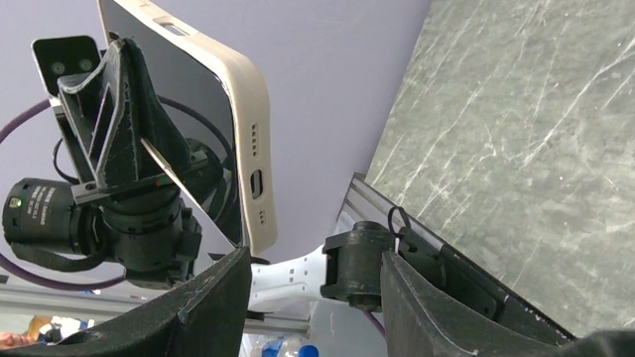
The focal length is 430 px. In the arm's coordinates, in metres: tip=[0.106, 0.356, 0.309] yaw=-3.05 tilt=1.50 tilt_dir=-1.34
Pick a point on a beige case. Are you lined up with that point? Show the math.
Beige case: at (230, 65)
Spot straight below the gripper: right of the image
Gap right in the image ≈ 0.036 m (measured in the arm's xy plane; from this camera angle, the point appears left of the landing spot)
Gap up in the image ≈ 0.038 m
Image right, in the arm's axes = (cos(yaw), sin(yaw)) = (cos(-3.05), sin(-3.05)) = (-0.996, -0.091)
Image up, in the arm's axes = (-sin(yaw), cos(yaw)) = (0.091, -0.996)
Move = gap right * image right + gap up * image up = 0.036 * (-0.996, -0.091) + 0.038 * (0.091, -0.996) = (-0.032, -0.041) m
New position = tip + move = (0.106, 0.356) + (-0.032, -0.041) = (0.074, 0.315) m
Length of the move = sqrt((-0.032)^2 + (-0.041)^2) = 0.052 m
Lined up (within 0.02 m)? 0.052 >= 0.02, so no
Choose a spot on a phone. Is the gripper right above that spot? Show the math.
Phone: at (206, 78)
Spot straight below the gripper: right of the image
Gap right in the image ≈ 0.023 m (measured in the arm's xy plane; from this camera angle, the point appears left of the landing spot)
Gap up in the image ≈ 0.043 m
Image right, in the arm's axes = (cos(yaw), sin(yaw)) = (cos(-3.05), sin(-3.05)) = (-0.996, -0.091)
Image up, in the arm's axes = (-sin(yaw), cos(yaw)) = (0.091, -0.996)
Move = gap right * image right + gap up * image up = 0.023 * (-0.996, -0.091) + 0.043 * (0.091, -0.996) = (-0.019, -0.045) m
New position = tip + move = (0.106, 0.356) + (-0.019, -0.045) = (0.087, 0.311) m
Length of the move = sqrt((-0.019)^2 + (-0.045)^2) = 0.049 m
Lined up (within 0.02 m)? 0.049 >= 0.02, so no
